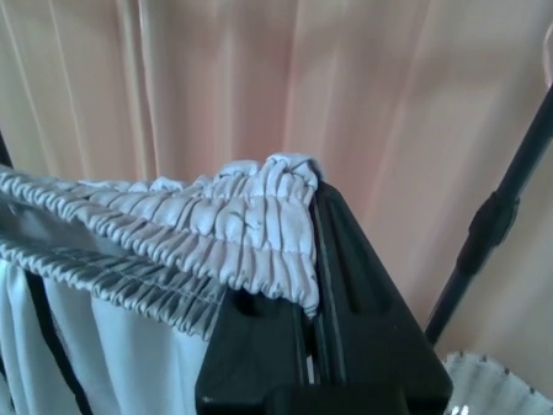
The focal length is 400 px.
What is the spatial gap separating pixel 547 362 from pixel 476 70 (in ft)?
2.10

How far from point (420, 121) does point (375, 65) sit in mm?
111

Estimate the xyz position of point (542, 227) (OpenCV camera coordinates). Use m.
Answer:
(0.437, 0.032, 0.657)

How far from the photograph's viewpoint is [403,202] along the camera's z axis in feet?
2.34

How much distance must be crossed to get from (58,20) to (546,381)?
123.9cm

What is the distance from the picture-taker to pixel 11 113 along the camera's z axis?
3.111 ft

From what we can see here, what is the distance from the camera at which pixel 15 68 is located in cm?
85.9

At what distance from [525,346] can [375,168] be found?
1.621 ft

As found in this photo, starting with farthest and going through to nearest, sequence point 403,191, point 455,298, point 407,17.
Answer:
1. point 403,191
2. point 407,17
3. point 455,298

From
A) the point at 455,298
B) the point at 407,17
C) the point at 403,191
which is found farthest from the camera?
the point at 403,191

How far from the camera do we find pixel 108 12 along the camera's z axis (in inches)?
26.40

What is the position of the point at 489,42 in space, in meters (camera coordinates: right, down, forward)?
(0.276, -0.213, 0.516)

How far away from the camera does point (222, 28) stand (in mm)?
638

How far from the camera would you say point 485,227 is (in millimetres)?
366

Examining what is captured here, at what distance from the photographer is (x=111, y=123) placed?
2.691ft

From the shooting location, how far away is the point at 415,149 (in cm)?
65.1

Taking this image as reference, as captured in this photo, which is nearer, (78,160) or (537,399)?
(537,399)

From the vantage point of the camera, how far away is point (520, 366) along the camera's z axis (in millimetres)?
849

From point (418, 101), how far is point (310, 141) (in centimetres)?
18.1

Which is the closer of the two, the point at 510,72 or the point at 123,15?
the point at 510,72

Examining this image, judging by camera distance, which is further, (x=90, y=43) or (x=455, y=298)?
(x=90, y=43)

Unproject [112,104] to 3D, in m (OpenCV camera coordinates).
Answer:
(-0.324, -0.205, 0.782)

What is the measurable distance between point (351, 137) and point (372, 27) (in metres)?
0.18
